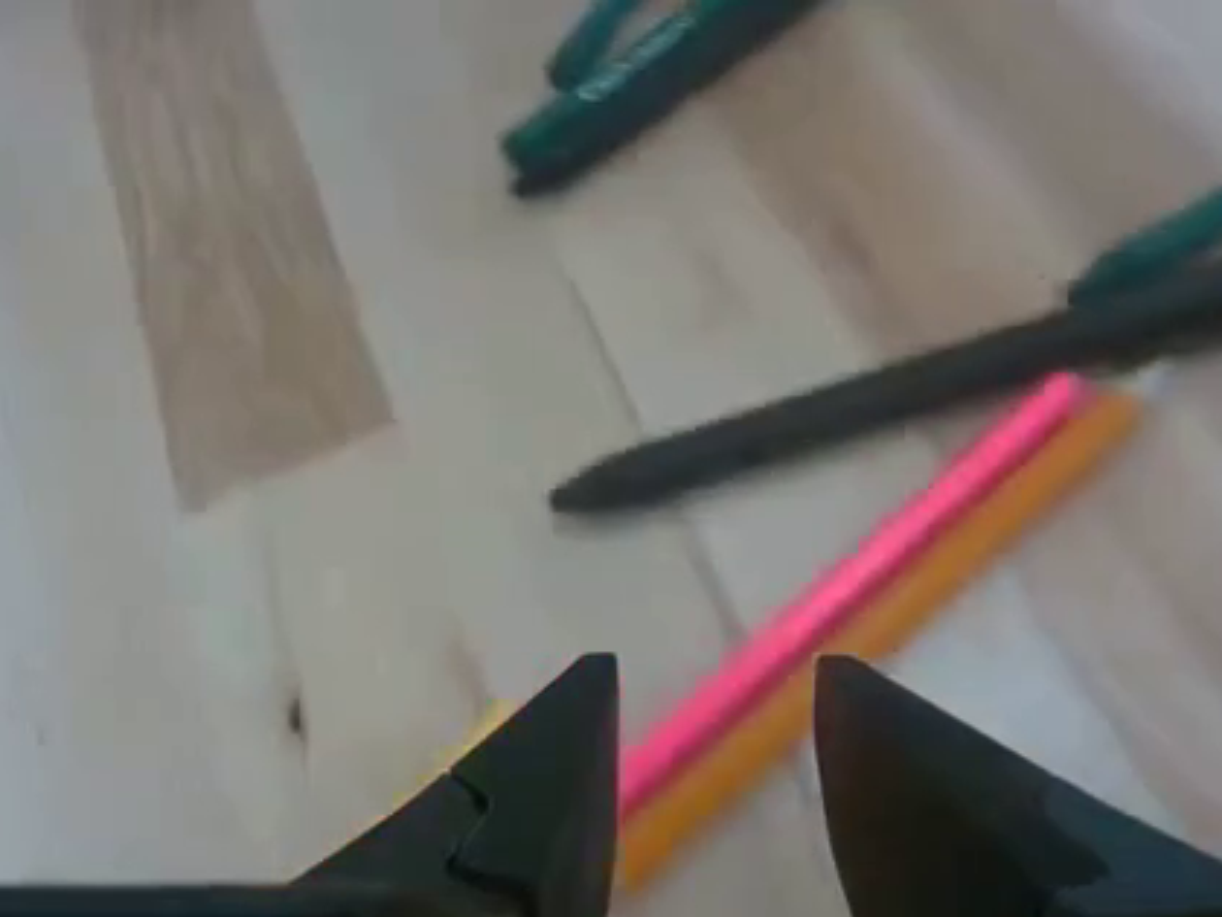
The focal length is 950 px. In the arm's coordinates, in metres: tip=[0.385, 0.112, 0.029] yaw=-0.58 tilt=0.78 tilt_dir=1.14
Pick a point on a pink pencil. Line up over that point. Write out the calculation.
Pink pencil: pixel (731, 688)
Where the gripper would land: (736, 756)
Error right in the picture ~ 0.000 m
Error up in the picture ~ 0.011 m
Picture right, in the arm's axes = (cos(yaw), sin(yaw)) = (cos(-0.58), sin(-0.58)) = (0.836, -0.548)
Picture up, in the arm's axes = (-sin(yaw), cos(yaw)) = (0.548, 0.836)
Move = error right * picture right + error up * picture up = 0.000 * (0.836, -0.548) + 0.011 * (0.548, 0.836) = (0.006, 0.009) m
Target = tip + move = (0.385, 0.112) + (0.006, 0.009) = (0.391, 0.121) m
Distance to move = sqrt(0.006**2 + 0.009**2) = 0.011 m
Lined up before moving (within 0.02 m)? 0.011 < 0.02, so yes
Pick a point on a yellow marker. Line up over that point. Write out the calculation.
Yellow marker: pixel (725, 772)
Where the gripper would land: (736, 756)
Error right in the picture ~ -0.002 m
Error up in the picture ~ -0.002 m
Picture right, in the arm's axes = (cos(yaw), sin(yaw)) = (cos(-0.58), sin(-0.58)) = (0.836, -0.548)
Picture up, in the arm's axes = (-sin(yaw), cos(yaw)) = (0.548, 0.836)
Move = error right * picture right + error up * picture up = -0.002 * (0.836, -0.548) + (-0.002) * (0.548, 0.836) = (-0.003, -0.001) m
Target = tip + move = (0.385, 0.112) + (-0.003, -0.001) = (0.382, 0.111) m
Distance to move = sqrt((-0.003)**2 + (-0.001)**2) = 0.003 m
Lined up before moving (within 0.02 m)? 0.003 < 0.02, so yes
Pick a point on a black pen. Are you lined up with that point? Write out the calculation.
Black pen: pixel (1139, 324)
Where the gripper would land: (736, 756)
Error right in the picture ~ 0.074 m
Error up in the picture ~ 0.072 m
Picture right, in the arm's axes = (cos(yaw), sin(yaw)) = (cos(-0.58), sin(-0.58)) = (0.836, -0.548)
Picture up, in the arm's axes = (-sin(yaw), cos(yaw)) = (0.548, 0.836)
Move = error right * picture right + error up * picture up = 0.074 * (0.836, -0.548) + 0.072 * (0.548, 0.836) = (0.101, 0.020) m
Target = tip + move = (0.385, 0.112) + (0.101, 0.020) = (0.486, 0.132) m
Distance to move = sqrt(0.101**2 + 0.020**2) = 0.103 m
Lined up (within 0.02 m)? 0.103 >= 0.02, so no
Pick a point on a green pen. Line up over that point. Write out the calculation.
Green pen: pixel (1165, 245)
Where the gripper would land: (736, 756)
Error right in the picture ~ 0.082 m
Error up in the picture ~ 0.090 m
Picture right, in the arm's axes = (cos(yaw), sin(yaw)) = (cos(-0.58), sin(-0.58)) = (0.836, -0.548)
Picture up, in the arm's axes = (-sin(yaw), cos(yaw)) = (0.548, 0.836)
Move = error right * picture right + error up * picture up = 0.082 * (0.836, -0.548) + 0.090 * (0.548, 0.836) = (0.118, 0.030) m
Target = tip + move = (0.385, 0.112) + (0.118, 0.030) = (0.503, 0.142) m
Distance to move = sqrt(0.118**2 + 0.030**2) = 0.122 m
Lined up before moving (within 0.02 m)? 0.122 >= 0.02, so no
